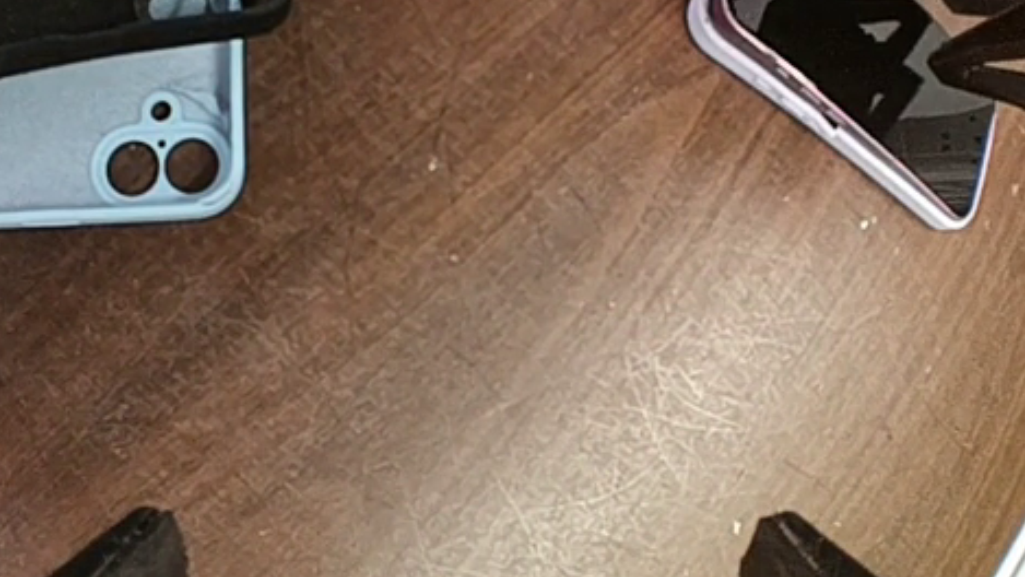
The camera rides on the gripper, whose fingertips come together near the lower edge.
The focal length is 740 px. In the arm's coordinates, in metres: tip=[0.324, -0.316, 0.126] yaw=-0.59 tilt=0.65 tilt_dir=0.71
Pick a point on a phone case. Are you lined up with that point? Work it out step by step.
Phone case: at (728, 49)
Going straight down, the gripper lands at: (385, 440)
Offset right in the picture ≈ 0.112 m
Offset up in the picture ≈ 0.126 m
Picture right, in the arm's axes = (cos(yaw), sin(yaw)) = (cos(-0.59), sin(-0.59)) = (0.831, -0.556)
Picture up, in the arm's axes = (-sin(yaw), cos(yaw)) = (0.556, 0.831)
Move = offset right × picture right + offset up × picture up = 0.112 × (0.831, -0.556) + 0.126 × (0.556, 0.831) = (0.163, 0.042) m
New position = tip + move = (0.324, -0.316) + (0.163, 0.042) = (0.487, -0.274) m
Distance to move = √(0.163² + 0.042²) = 0.168 m
Lined up (within 0.02 m)? 0.168 ≥ 0.02, so no
